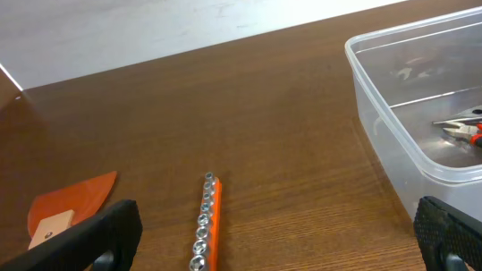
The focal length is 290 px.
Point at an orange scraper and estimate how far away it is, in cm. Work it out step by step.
Pixel: (80, 198)
Edge pixels: (28, 219), (108, 193)
Size in pixels = sqrt((108 - 28)**2 + (219 - 193)**2) = 84 px
Real size ~ 9.4 cm
Depth = focal length * real size / size in pixels = 290 * 9.4 / 84 = 32.5 cm
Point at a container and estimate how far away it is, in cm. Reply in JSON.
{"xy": [425, 62], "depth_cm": 31.6}
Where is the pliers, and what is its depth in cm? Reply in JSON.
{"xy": [480, 133], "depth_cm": 28.1}
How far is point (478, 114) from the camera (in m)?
0.303
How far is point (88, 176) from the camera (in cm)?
36.6
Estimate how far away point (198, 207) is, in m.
0.296
